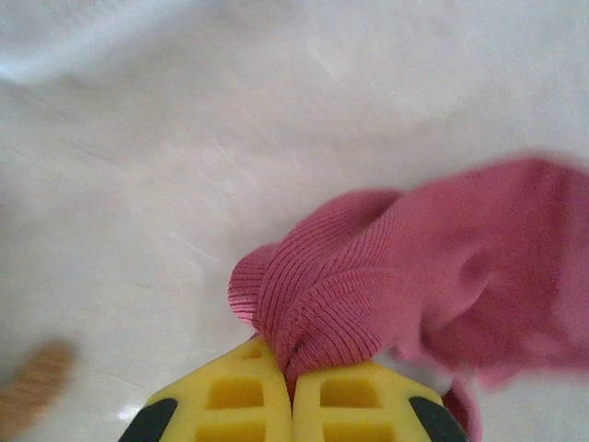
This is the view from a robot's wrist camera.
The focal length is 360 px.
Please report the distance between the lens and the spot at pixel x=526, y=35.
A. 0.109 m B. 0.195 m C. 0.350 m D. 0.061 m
C

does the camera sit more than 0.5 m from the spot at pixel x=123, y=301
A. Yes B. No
B

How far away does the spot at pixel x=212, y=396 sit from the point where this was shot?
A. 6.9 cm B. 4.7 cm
A

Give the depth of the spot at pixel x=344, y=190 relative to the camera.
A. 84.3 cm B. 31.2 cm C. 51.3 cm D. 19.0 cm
B

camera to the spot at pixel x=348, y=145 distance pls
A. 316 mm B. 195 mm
A

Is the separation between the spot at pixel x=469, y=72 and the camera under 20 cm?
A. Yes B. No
B

